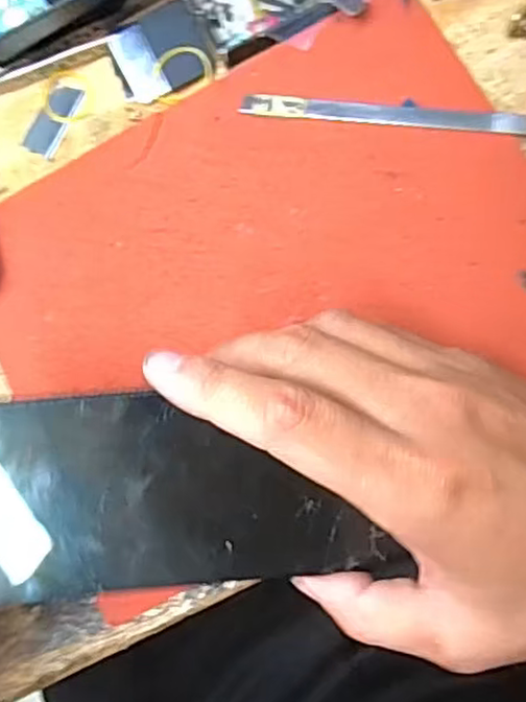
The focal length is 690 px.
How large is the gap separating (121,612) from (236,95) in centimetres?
24.2

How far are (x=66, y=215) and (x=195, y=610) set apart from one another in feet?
0.629

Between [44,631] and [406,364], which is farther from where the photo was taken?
[44,631]

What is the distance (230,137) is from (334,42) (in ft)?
0.216

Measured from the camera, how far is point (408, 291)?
0.302 metres

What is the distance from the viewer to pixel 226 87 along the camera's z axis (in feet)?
1.075

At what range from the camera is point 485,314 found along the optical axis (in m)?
0.298

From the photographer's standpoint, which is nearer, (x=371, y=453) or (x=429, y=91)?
(x=371, y=453)

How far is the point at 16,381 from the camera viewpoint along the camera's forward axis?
1.038 ft

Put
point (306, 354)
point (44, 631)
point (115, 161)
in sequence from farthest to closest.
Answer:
point (115, 161) → point (44, 631) → point (306, 354)

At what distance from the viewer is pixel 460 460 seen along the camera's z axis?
0.639 feet

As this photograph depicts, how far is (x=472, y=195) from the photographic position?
30.5cm

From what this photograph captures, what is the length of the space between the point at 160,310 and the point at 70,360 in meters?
0.048

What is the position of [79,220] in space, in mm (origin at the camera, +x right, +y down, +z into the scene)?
(-88, -63, 325)

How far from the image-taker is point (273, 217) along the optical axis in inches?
12.38

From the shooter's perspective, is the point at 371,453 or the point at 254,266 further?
the point at 254,266

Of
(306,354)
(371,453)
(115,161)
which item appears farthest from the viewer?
(115,161)

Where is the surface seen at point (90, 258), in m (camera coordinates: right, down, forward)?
(-0.082, -0.044, 0.322)

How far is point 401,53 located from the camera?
0.319 metres

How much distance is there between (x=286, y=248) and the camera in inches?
12.25

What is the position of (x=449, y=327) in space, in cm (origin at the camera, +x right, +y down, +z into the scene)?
(8.0, -1.0, 29.9)

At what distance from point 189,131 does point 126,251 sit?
0.065m

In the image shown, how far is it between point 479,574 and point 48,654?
195mm
